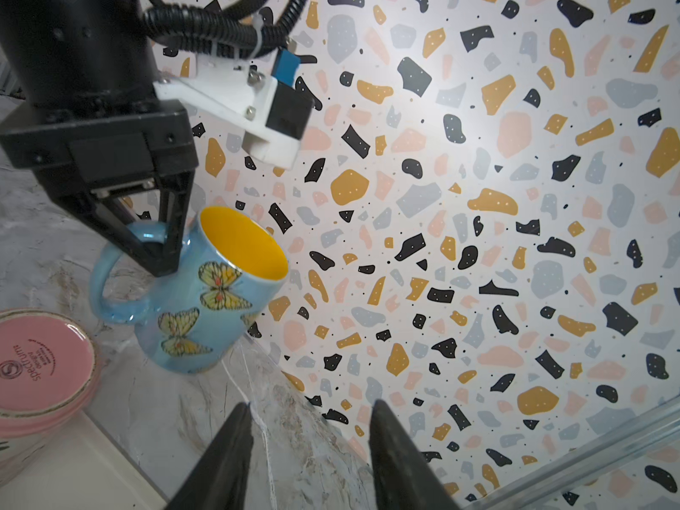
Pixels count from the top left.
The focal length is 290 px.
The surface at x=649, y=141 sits 473 mm from the camera.
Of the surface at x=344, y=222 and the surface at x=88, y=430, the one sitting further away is the surface at x=344, y=222.
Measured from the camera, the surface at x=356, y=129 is 487 mm away.
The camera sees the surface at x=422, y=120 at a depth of 479 mm.
